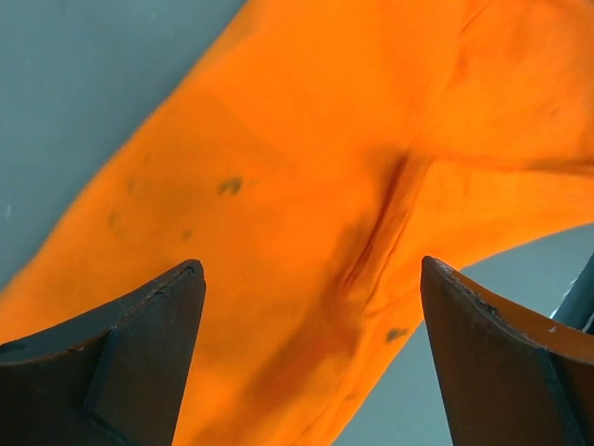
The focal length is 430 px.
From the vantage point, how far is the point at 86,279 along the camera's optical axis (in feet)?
0.521

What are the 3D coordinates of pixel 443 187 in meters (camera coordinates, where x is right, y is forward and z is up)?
(0.064, 0.184, 0.016)

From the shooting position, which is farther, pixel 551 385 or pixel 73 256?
pixel 73 256

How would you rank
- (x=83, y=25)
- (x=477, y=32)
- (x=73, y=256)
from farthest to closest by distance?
1. (x=477, y=32)
2. (x=83, y=25)
3. (x=73, y=256)

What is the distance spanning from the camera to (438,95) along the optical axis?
0.630 ft

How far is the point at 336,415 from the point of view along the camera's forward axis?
192 millimetres

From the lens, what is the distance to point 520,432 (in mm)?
77

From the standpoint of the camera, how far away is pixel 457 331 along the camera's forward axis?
4.31 inches

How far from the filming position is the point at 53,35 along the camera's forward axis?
6.92 inches

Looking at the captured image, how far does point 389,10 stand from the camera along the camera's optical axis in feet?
0.607

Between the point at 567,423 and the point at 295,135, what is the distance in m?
0.140

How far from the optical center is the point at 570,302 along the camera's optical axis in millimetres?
252

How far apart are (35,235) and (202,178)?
0.074 meters

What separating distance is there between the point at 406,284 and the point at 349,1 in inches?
4.94

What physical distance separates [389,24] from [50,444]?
0.188 m

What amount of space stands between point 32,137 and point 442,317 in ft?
0.558

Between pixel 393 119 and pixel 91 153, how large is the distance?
131 mm

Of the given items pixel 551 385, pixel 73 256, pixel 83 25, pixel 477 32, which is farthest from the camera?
pixel 477 32

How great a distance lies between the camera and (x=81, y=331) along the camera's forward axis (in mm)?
87

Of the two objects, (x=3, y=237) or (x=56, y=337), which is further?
(x=3, y=237)

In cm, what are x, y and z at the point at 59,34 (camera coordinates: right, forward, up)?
(-9.8, 17.6, 7.8)

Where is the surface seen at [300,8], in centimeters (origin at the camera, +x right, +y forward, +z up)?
(0.1, 17.2, 8.8)

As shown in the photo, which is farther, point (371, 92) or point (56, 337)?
point (371, 92)
